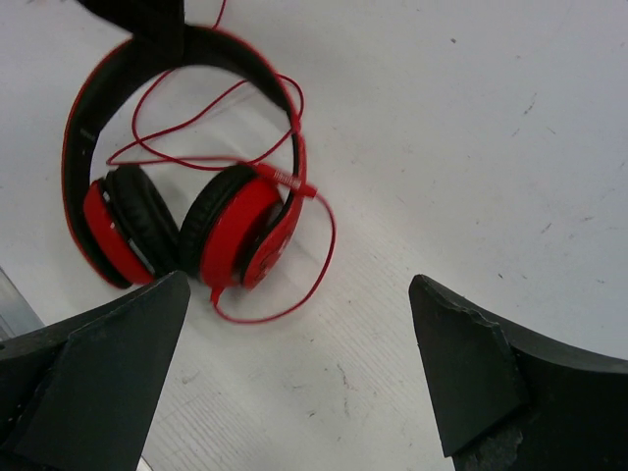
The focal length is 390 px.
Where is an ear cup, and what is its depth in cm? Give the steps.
Position in the image: (138, 205)
Edges: (125, 231), (166, 206)
Size in the image = √((166 − 125)² + (231 − 206)²) = 48 px
True size ≈ 3.0 cm
Depth = focal length × true size / size in the image = 390 × 3.0 / 48 = 24.4 cm
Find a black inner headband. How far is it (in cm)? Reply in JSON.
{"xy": [103, 102], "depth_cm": 27.0}
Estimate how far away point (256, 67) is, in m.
0.264
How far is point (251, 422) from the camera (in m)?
0.282
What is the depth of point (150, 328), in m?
0.116
